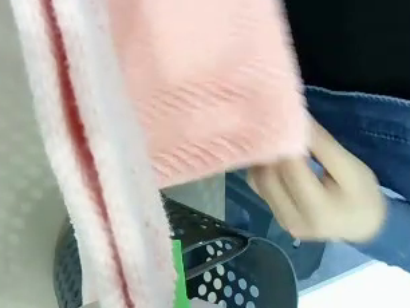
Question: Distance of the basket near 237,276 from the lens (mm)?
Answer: 576mm.

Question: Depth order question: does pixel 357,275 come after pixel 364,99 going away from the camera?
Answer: Yes.

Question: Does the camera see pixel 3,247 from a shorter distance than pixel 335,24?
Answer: No.

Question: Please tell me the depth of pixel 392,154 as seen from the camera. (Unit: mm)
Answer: 444mm.

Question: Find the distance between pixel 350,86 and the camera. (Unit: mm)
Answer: 454mm.

